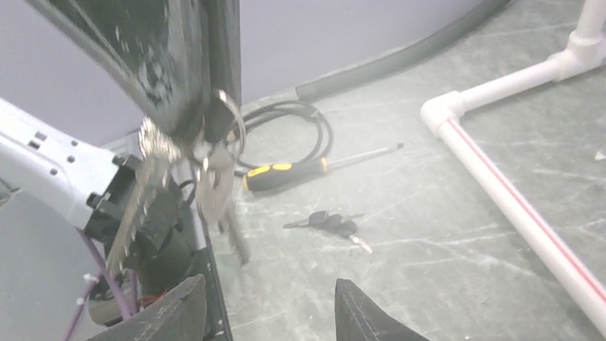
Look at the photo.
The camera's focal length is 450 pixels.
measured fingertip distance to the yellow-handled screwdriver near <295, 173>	40.5 cm.
